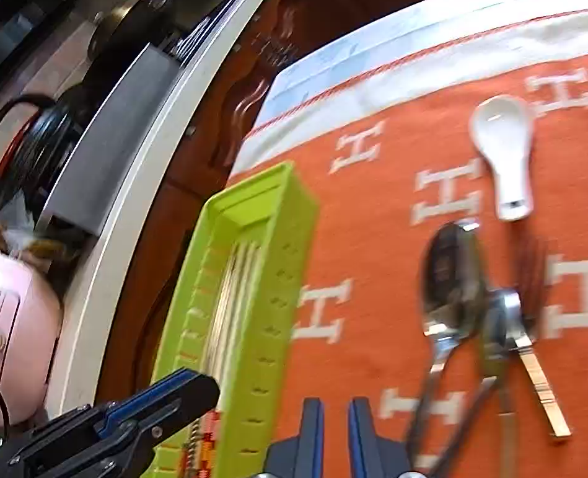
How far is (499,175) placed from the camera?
0.611 feet

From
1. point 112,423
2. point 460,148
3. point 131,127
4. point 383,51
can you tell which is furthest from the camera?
point 131,127

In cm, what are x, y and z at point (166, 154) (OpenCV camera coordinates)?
(-17.6, -12.1, 49.6)

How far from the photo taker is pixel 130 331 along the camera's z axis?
42.5cm

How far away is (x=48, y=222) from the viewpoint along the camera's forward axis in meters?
0.444

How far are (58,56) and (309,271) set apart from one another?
114.8cm

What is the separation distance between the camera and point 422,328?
0.196m

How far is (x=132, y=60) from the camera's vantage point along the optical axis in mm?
769

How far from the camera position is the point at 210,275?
1.137 feet

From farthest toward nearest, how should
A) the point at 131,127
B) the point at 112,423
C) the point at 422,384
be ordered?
the point at 131,127, the point at 422,384, the point at 112,423

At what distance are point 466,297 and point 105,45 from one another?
0.859 meters

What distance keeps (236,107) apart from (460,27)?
424 millimetres

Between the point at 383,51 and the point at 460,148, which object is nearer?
the point at 460,148

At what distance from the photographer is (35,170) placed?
511 mm

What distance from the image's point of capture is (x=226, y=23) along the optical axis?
25.11 inches

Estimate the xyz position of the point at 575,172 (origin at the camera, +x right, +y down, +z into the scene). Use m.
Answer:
(0.156, -0.047, 0.171)

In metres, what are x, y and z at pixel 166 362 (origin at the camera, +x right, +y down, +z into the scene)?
(-0.111, 0.100, 0.298)

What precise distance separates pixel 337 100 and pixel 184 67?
0.399 metres

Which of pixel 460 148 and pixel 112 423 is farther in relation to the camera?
pixel 460 148

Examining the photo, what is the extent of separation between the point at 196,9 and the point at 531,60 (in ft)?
3.321

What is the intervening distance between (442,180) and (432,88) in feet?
0.347

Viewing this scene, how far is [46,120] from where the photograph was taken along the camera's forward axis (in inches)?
21.84

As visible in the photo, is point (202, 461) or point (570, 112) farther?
point (202, 461)
